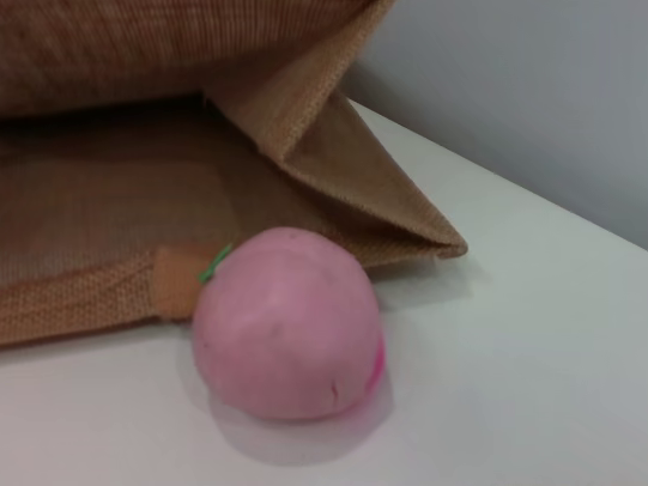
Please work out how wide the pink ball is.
5.9 centimetres

